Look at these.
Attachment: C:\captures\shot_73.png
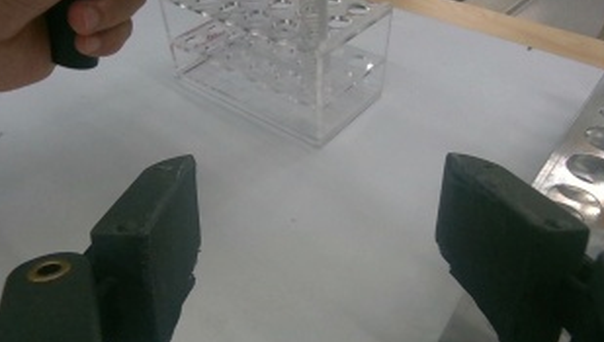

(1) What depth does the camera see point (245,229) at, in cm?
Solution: 24.5
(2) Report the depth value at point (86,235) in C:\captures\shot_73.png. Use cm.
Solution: 24.2
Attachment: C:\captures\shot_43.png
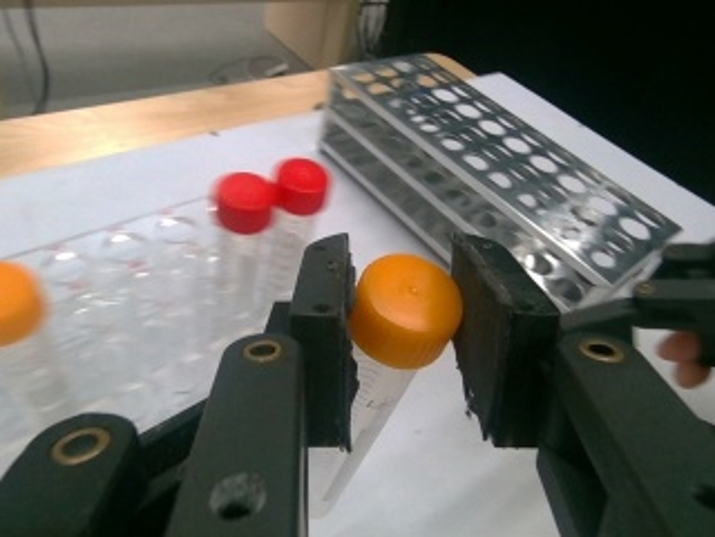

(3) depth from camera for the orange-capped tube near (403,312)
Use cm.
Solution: 9.8
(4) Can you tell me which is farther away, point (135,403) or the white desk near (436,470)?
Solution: white desk near (436,470)
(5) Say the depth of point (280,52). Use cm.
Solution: 213.0
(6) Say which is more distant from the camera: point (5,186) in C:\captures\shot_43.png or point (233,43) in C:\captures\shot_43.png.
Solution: point (233,43) in C:\captures\shot_43.png
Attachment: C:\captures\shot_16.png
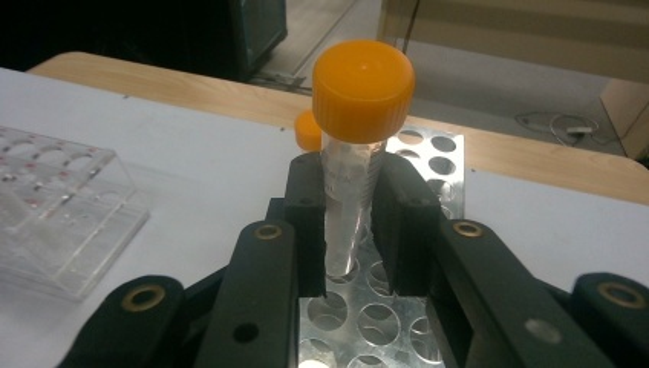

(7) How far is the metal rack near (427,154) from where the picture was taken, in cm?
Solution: 23.1
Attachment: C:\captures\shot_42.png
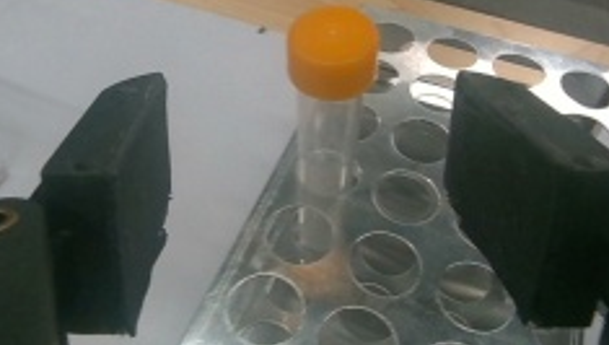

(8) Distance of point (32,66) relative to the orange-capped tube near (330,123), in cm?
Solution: 22.5
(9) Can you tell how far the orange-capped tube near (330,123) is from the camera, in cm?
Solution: 13.8
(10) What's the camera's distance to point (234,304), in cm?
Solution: 14.4
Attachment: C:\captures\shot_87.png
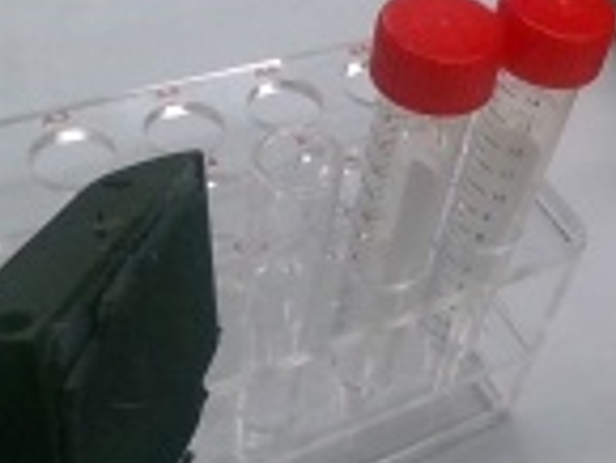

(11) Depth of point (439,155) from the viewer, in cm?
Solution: 15.5
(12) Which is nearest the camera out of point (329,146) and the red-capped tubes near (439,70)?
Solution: red-capped tubes near (439,70)
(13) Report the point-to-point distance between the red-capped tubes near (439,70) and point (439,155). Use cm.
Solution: 2.0
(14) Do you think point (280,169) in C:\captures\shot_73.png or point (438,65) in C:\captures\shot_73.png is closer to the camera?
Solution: point (280,169) in C:\captures\shot_73.png
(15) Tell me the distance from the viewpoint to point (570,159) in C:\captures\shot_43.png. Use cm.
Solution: 33.8
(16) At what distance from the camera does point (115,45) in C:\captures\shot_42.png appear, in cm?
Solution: 30.8
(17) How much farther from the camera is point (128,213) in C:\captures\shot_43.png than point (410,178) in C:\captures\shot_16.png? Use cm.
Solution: 23.1
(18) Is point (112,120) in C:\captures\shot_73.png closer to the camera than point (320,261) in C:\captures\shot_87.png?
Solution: Nope
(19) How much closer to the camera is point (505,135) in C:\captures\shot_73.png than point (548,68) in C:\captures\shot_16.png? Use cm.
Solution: 170.7
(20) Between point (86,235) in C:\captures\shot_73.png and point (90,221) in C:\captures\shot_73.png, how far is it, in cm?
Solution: 1.1
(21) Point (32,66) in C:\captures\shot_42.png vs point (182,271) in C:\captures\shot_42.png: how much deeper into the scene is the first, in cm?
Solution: 6.6
